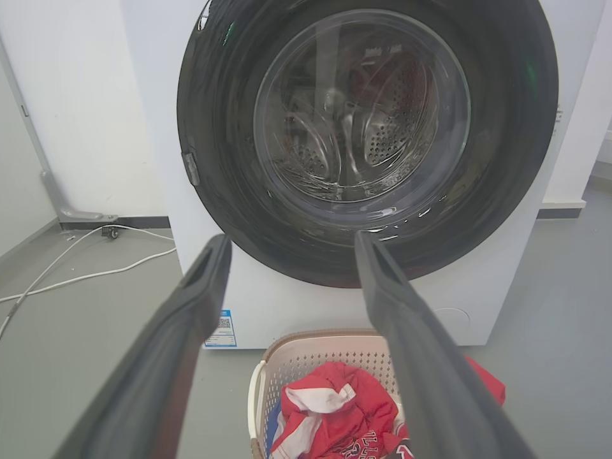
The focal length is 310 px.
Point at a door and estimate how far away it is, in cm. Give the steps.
Pixel: (220, 127)
Endpoints: (180, 144), (546, 144)
Size in pixels = 546 − 180 = 366 px
Actual size ≈ 48.7 cm
Distance = focal length × actual size / size in pixels = 310 × 48.7 / 366 = 41.2 cm
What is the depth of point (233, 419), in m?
0.561
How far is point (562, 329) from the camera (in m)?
0.722
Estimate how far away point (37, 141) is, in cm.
103.9
